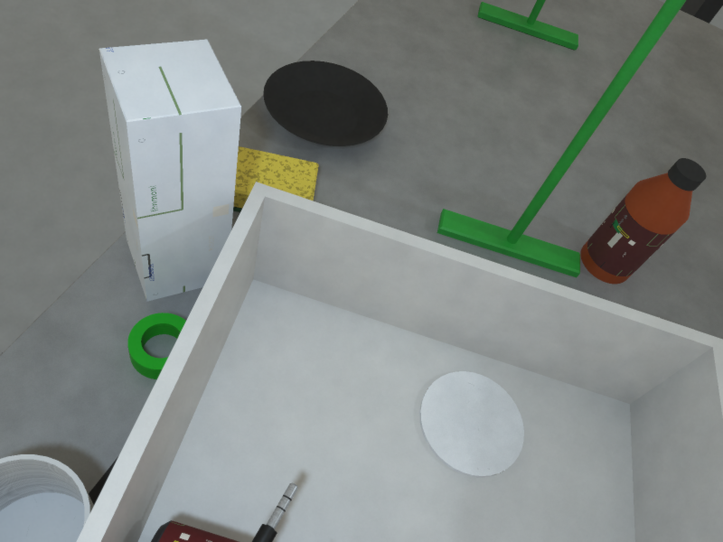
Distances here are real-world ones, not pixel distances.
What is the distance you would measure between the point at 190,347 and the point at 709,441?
0.385m

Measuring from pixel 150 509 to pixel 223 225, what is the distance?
0.219 m

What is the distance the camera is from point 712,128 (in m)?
0.897

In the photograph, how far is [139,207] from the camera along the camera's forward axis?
434 millimetres

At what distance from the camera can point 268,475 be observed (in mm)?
471

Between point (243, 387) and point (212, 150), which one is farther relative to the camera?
point (243, 387)

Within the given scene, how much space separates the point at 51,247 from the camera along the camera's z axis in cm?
130.1

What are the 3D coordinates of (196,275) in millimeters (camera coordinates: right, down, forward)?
(-144, 4, 534)

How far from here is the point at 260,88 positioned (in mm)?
1740

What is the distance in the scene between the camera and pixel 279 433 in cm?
49.1

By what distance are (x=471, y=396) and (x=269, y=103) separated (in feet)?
1.273

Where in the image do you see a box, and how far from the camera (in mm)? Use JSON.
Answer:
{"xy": [173, 158], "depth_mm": 410}

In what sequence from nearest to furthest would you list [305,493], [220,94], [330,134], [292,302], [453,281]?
[220,94], [305,493], [453,281], [292,302], [330,134]

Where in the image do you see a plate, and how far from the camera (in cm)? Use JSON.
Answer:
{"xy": [325, 103], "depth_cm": 73.2}

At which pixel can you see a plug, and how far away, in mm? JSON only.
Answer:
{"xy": [268, 529], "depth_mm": 370}

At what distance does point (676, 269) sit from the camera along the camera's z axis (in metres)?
0.708

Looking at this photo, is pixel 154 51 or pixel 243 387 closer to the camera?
pixel 154 51

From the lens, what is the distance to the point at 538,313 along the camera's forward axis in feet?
1.671

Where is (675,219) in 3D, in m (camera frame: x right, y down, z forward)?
(0.303, -0.049, 0.588)

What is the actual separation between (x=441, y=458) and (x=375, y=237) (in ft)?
0.629
